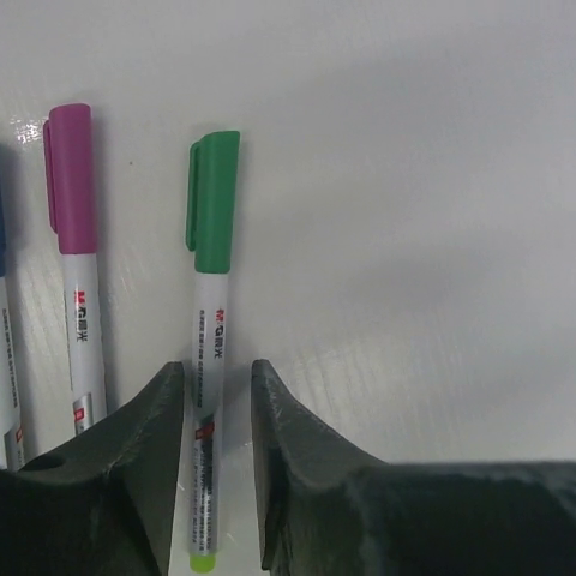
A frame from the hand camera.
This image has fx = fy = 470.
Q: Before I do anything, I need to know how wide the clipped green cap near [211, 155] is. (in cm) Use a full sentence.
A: Side to side, the width of the clipped green cap near [211, 155] is about 1.4 cm.
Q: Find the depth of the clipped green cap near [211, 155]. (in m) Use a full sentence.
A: The range from the camera to the clipped green cap near [211, 155] is 0.133 m.
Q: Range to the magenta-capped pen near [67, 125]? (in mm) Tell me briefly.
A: The magenta-capped pen near [67, 125] sits 129 mm from the camera.
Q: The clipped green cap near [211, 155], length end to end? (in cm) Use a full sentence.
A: The longest side of the clipped green cap near [211, 155] is approximately 4.0 cm.
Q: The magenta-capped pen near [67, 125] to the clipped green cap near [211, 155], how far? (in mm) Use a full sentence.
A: Measured point to point, the magenta-capped pen near [67, 125] and the clipped green cap near [211, 155] are 41 mm apart.
